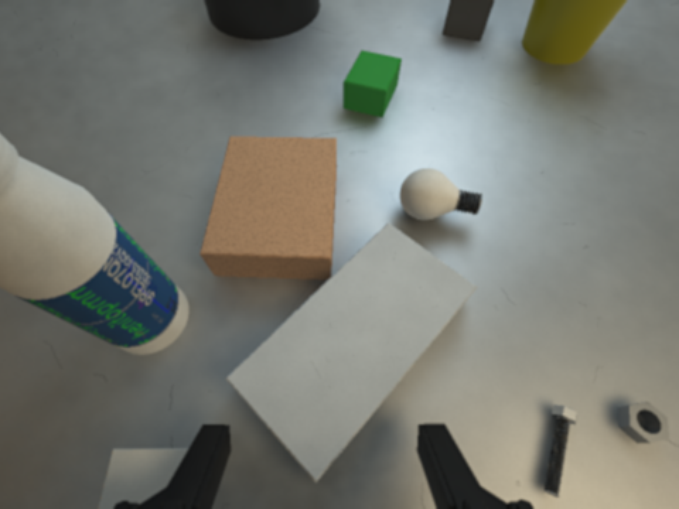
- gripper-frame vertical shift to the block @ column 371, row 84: up 17.4 cm
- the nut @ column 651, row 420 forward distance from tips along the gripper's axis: 1.6 cm
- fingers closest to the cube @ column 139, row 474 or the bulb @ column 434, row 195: the cube
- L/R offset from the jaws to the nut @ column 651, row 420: right 15.5 cm
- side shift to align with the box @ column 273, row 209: left 2.9 cm
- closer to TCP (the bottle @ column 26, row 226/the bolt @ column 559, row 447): the bolt
